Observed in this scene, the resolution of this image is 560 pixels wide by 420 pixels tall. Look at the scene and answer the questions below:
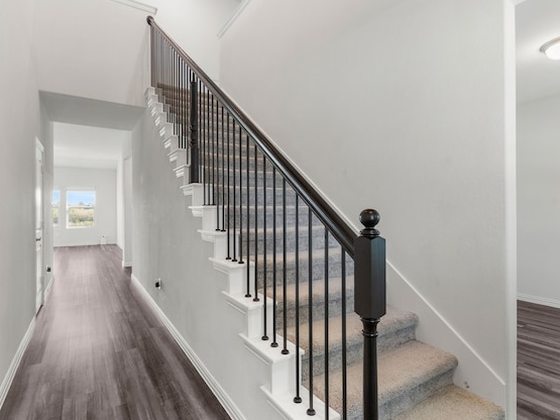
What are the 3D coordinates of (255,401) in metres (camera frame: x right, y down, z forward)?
(-0.13, 1.04, 1.66)

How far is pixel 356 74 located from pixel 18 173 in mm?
2873

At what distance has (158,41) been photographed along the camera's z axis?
3.86m

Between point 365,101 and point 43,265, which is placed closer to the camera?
point 365,101

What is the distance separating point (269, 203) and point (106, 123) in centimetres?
342

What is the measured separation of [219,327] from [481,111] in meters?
2.09

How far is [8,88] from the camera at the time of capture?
7.12ft

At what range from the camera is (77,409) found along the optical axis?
1.94 meters

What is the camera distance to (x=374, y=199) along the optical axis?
237cm

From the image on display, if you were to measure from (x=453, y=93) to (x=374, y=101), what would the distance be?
0.60 meters

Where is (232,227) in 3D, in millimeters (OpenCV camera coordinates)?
(-350, 131, 2256)

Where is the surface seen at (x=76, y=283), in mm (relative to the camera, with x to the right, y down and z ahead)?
(-3424, 1230, 5140)

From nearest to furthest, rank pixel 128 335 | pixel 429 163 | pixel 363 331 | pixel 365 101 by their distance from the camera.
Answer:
pixel 363 331 < pixel 429 163 < pixel 365 101 < pixel 128 335

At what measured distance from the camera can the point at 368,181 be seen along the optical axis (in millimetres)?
2419

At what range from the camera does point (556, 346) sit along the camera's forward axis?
2786 millimetres

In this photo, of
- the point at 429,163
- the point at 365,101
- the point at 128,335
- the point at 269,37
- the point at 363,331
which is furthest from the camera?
the point at 269,37

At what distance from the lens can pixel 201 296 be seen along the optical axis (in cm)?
236

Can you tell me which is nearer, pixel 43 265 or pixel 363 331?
pixel 363 331

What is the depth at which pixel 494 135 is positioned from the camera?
1697 mm

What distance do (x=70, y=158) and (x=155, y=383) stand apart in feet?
29.3

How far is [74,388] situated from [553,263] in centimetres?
536

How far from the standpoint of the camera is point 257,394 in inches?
64.4

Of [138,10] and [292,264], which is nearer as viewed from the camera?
[292,264]
